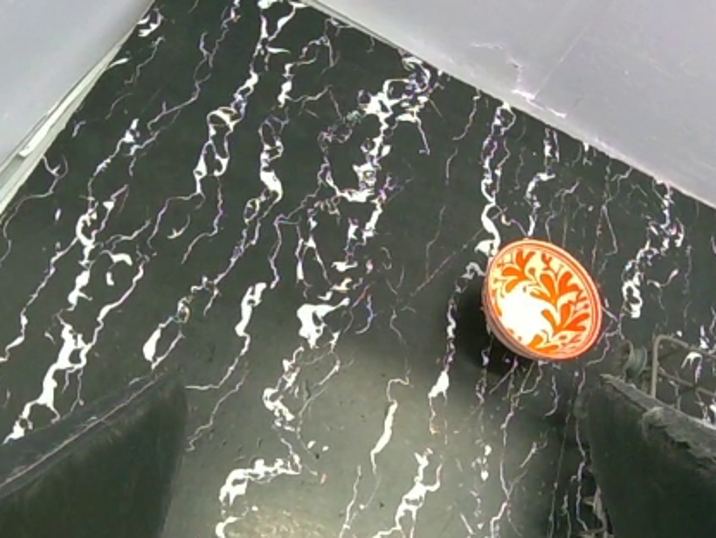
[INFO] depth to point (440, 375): 0.589 metres.
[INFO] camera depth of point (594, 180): 0.754 metres.
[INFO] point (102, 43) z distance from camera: 0.634 metres.
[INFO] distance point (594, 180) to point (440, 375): 0.320 metres.
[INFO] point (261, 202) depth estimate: 0.615 metres.
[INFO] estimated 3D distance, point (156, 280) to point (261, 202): 0.119 metres.
